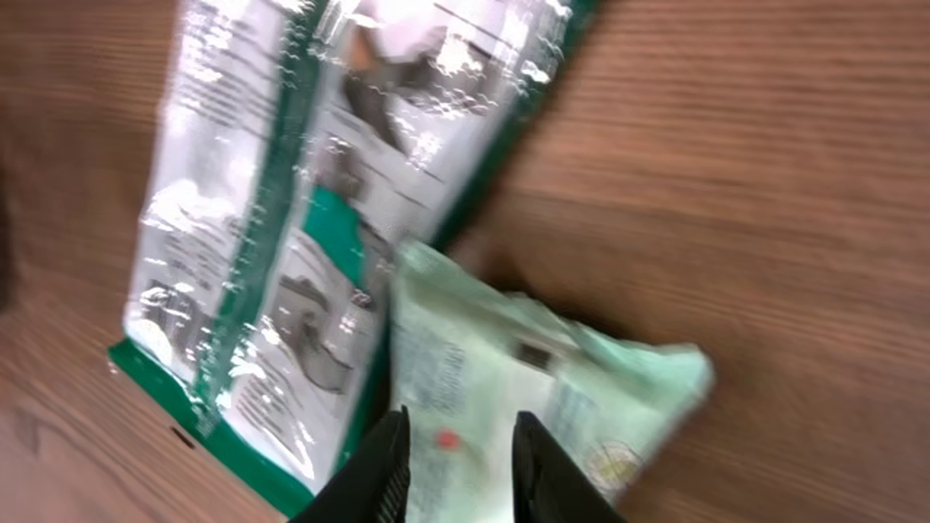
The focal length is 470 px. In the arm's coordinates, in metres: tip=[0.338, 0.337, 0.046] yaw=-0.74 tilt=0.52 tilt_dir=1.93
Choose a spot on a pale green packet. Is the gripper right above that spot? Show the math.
Pale green packet: pixel (538, 379)
Spot straight below the gripper: (496, 393)
Gap right in the image ≈ 0.009 m
Gap up in the image ≈ 0.005 m
Image right, in the arm's axes = (cos(yaw), sin(yaw)) = (cos(-0.74), sin(-0.74)) = (0.738, -0.674)
Image up, in the arm's axes = (-sin(yaw), cos(yaw)) = (0.674, 0.738)
Move = gap right · image right + gap up · image up = 0.009 · (0.738, -0.674) + 0.005 · (0.674, 0.738) = (0.010, -0.002) m
Target = tip + move = (0.338, 0.337) + (0.010, -0.002) = (0.348, 0.335) m
Length of the move = √(0.010² + (-0.002)²) = 0.010 m
Lined up (within 0.02 m)? 0.010 < 0.02, so yes
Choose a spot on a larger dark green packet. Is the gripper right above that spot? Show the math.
Larger dark green packet: pixel (276, 249)
Spot straight below the gripper: (496, 393)
Gap right in the image ≈ -0.100 m
Gap up in the image ≈ 0.022 m
Image right, in the arm's axes = (cos(yaw), sin(yaw)) = (cos(-0.74), sin(-0.74)) = (0.738, -0.674)
Image up, in the arm's axes = (-sin(yaw), cos(yaw)) = (0.674, 0.738)
Move = gap right · image right + gap up · image up = -0.100 · (0.738, -0.674) + 0.022 · (0.674, 0.738) = (-0.059, 0.084) m
Target = tip + move = (0.338, 0.337) + (-0.059, 0.084) = (0.279, 0.421) m
Length of the move = √((-0.059)² + 0.084²) = 0.103 m
Lined up (within 0.02 m)? 0.103 ≥ 0.02, so no
